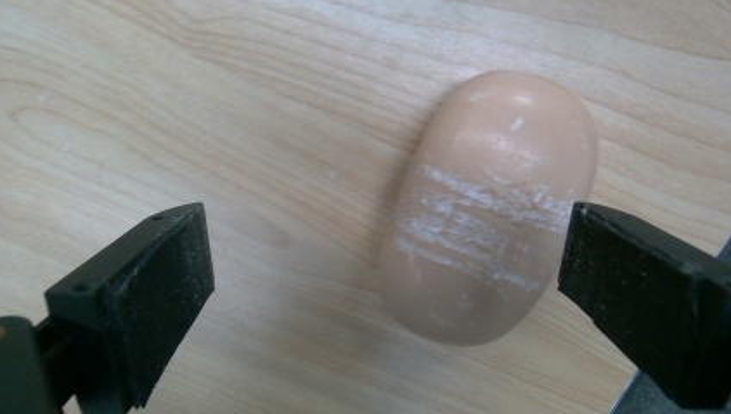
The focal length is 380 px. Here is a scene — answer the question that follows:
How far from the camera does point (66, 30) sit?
0.12m

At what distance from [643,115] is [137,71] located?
0.579ft

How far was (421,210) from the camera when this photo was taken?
11.5 centimetres

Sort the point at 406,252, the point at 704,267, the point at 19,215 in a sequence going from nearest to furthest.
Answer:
the point at 704,267 < the point at 406,252 < the point at 19,215

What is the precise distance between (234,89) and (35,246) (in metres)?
0.10

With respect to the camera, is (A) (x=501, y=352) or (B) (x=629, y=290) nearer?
(B) (x=629, y=290)

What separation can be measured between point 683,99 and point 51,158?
225mm

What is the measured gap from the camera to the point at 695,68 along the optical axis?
129 mm

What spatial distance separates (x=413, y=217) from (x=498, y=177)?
0.090ft

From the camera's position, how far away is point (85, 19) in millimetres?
124

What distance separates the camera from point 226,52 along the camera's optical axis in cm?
12.6

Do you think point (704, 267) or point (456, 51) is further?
point (456, 51)

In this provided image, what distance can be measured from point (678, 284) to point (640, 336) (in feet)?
0.05

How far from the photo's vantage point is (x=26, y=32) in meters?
0.12

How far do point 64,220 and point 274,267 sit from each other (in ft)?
0.26

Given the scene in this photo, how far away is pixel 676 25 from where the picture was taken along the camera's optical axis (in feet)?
0.41

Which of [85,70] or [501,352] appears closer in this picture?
[85,70]

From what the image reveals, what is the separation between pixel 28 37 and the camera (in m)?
0.12

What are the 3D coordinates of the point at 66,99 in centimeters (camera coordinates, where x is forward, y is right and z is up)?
(12.9, -10.4, 3.7)

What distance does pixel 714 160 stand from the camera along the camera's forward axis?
0.14 m

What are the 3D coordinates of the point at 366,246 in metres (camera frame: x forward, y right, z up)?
(0.142, 0.000, -0.015)

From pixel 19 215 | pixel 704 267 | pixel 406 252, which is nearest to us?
pixel 704 267

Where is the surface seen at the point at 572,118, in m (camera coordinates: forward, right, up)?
(0.112, 0.062, 0.026)
